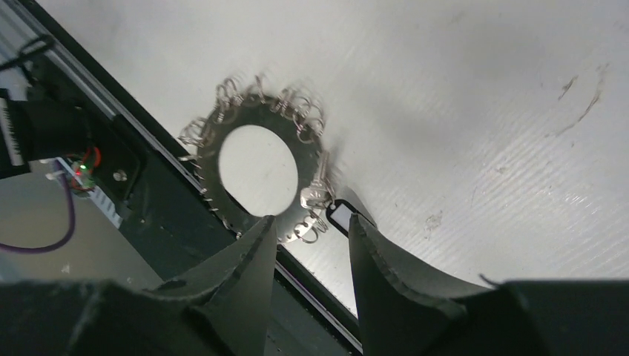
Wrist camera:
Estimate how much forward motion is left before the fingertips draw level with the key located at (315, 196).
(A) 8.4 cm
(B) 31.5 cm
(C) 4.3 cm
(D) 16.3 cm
(A)
